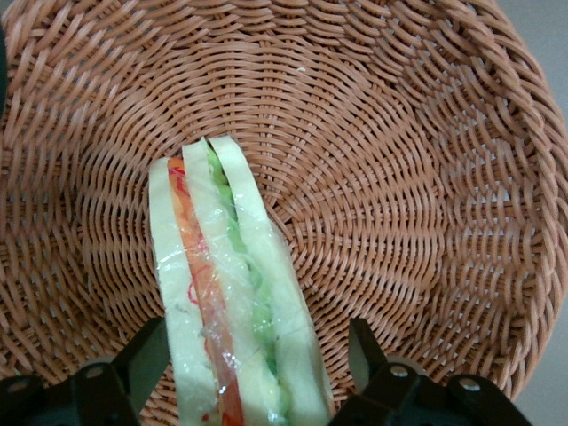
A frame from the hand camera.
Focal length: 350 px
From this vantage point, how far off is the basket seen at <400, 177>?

19.1 centimetres.

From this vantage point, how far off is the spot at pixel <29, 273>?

18.4 centimetres.

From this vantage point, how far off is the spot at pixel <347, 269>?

19.9 centimetres.

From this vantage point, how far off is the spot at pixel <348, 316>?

20.3 centimetres.

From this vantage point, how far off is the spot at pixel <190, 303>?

12.5 centimetres.

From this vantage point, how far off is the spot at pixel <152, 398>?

20.1 centimetres.

